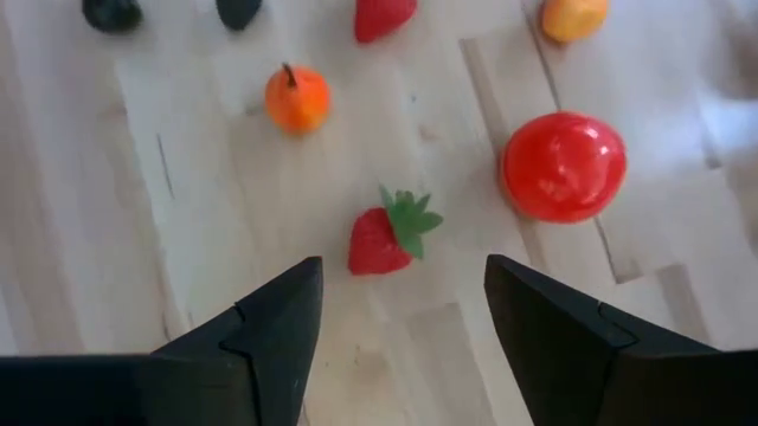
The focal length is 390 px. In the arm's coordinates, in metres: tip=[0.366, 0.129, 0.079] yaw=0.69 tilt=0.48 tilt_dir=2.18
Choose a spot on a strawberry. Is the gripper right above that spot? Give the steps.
Strawberry: at (387, 19)
Spot straight below the gripper: (394, 269)
Gap right in the picture ~ -0.003 m
Gap up in the picture ~ 0.122 m
Picture right, in the arm's axes = (cos(yaw), sin(yaw)) = (cos(0.69), sin(0.69)) = (0.771, 0.637)
Picture up, in the arm's axes = (-sin(yaw), cos(yaw)) = (-0.637, 0.771)
Move = gap right * picture right + gap up * picture up = -0.003 * (0.771, 0.637) + 0.122 * (-0.637, 0.771) = (-0.080, 0.092) m
New position = tip + move = (0.366, 0.129) + (-0.080, 0.092) = (0.286, 0.221) m
Distance to move = sqrt((-0.080)**2 + 0.092**2) = 0.122 m
Lined up (within 0.02 m)? 0.122 >= 0.02, so no
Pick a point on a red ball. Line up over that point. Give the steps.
Red ball: at (564, 153)
Spot straight below the gripper: (394, 269)
Gap right in the picture ~ 0.073 m
Gap up in the picture ~ 0.051 m
Picture right, in the arm's axes = (cos(yaw), sin(yaw)) = (cos(0.69), sin(0.69)) = (0.771, 0.637)
Picture up, in the arm's axes = (-sin(yaw), cos(yaw)) = (-0.637, 0.771)
Move = gap right * picture right + gap up * picture up = 0.073 * (0.771, 0.637) + 0.051 * (-0.637, 0.771) = (0.024, 0.086) m
New position = tip + move = (0.366, 0.129) + (0.024, 0.086) = (0.390, 0.215) m
Distance to move = sqrt(0.024**2 + 0.086**2) = 0.089 m
Lined up before moving (within 0.02 m)? 0.089 >= 0.02, so no
